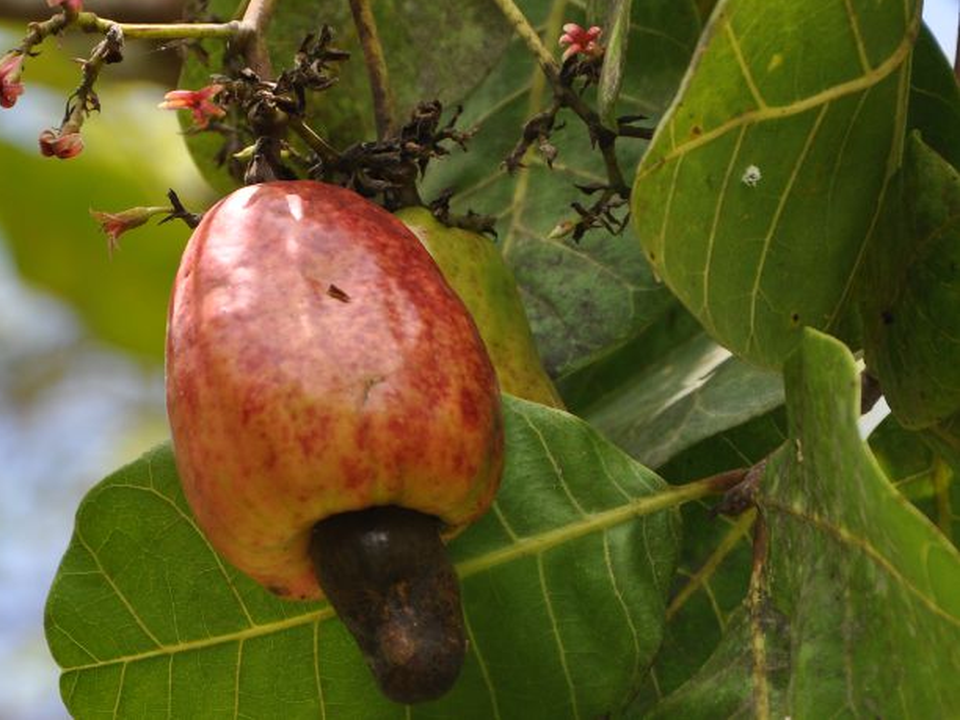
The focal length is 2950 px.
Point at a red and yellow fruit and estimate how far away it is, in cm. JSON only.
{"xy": [331, 408], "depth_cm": 55.6}
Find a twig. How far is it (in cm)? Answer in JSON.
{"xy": [165, 29], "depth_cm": 61.0}
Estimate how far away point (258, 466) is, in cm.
55.8
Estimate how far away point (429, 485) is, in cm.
56.5
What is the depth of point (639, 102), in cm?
73.5
